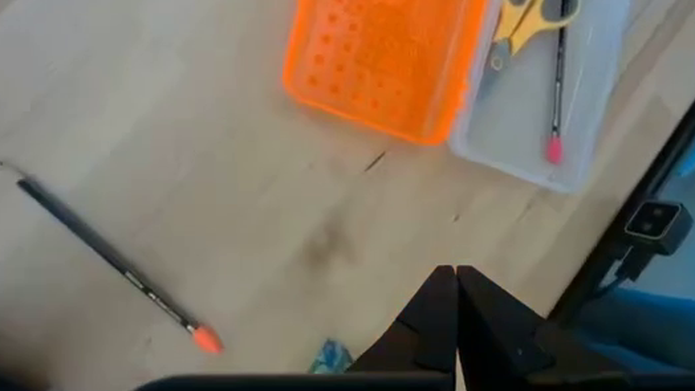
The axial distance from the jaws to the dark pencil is 165 mm.
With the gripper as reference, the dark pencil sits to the left.
